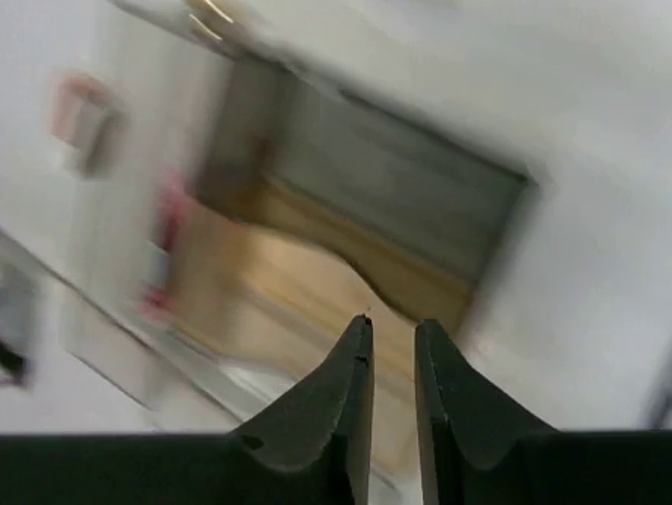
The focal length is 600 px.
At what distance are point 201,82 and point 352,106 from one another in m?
0.11

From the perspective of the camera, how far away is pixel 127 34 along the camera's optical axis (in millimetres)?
401

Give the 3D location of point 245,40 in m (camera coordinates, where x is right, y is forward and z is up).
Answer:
(-0.052, 0.352, 0.124)

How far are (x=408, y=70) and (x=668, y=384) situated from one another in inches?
7.96

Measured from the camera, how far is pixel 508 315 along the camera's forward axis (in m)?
0.30

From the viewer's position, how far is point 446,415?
8.4cm

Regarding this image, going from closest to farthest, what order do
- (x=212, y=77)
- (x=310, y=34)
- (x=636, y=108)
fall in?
(x=636, y=108)
(x=310, y=34)
(x=212, y=77)

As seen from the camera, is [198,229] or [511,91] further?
[198,229]

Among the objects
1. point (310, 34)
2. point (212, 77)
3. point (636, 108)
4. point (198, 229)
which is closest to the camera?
point (636, 108)

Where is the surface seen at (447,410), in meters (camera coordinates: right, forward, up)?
(0.016, 0.086, -0.023)

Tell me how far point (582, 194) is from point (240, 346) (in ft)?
0.80

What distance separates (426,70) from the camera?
0.30 metres

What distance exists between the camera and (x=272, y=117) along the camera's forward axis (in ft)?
1.15

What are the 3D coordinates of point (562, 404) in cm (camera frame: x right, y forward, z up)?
(11.8, 30.0, -7.9)

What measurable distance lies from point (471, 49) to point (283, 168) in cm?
13.1

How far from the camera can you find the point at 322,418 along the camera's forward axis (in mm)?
85

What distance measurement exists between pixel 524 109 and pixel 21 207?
411 mm

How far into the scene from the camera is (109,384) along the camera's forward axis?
49.2 cm

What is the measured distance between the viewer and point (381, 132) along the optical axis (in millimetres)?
317

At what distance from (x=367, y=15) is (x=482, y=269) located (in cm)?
14.6

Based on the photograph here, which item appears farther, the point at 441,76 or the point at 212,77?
the point at 212,77

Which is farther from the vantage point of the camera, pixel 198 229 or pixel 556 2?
pixel 198 229

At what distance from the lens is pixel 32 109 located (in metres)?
0.47
